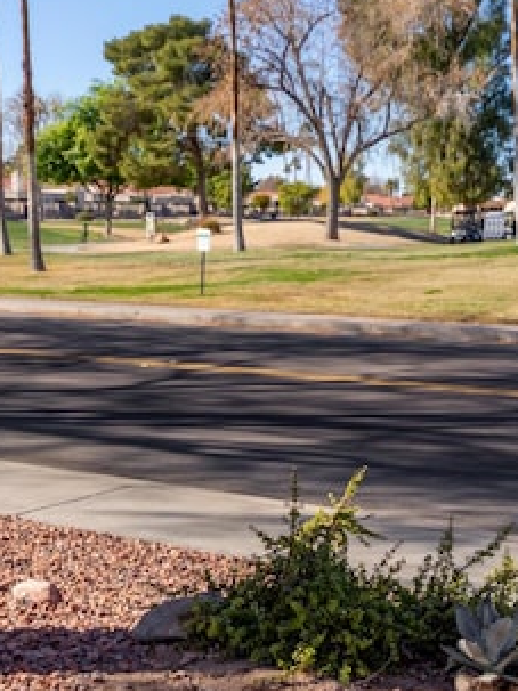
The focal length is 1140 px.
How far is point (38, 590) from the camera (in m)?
4.598
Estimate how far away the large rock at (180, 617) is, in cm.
406.6
